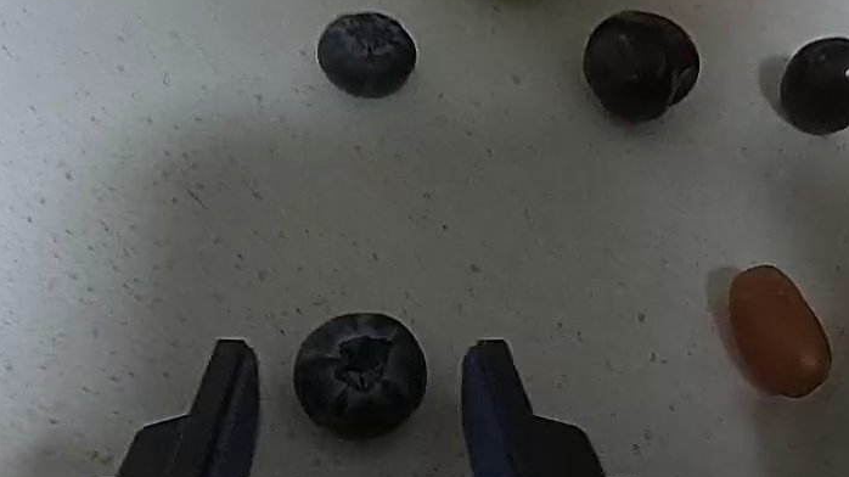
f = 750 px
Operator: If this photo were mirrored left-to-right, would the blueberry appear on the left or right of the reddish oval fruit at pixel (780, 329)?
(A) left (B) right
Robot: (B) right
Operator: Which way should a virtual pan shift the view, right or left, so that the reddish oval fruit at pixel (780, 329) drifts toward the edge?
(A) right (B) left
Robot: (B) left
